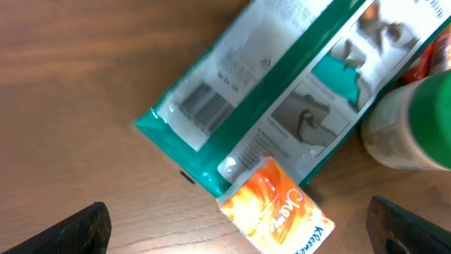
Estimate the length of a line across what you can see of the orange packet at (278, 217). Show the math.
Physical size ≈ 7.4 cm
Edge pixels: (239, 176), (312, 253)
Size in pixels = √((312 - 239)² + (253 - 176)²) = 106 px
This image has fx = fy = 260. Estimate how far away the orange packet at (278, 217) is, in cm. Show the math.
Distance = focal length × physical size / size in pixels = 260 × 7.4 / 106 = 18.2 cm
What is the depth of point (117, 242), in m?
0.201
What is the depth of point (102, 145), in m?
0.211
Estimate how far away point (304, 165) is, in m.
0.204
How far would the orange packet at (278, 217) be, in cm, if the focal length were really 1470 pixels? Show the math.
Distance = focal length × physical size / size in pixels = 1470 × 7.4 / 106 = 102.6 cm
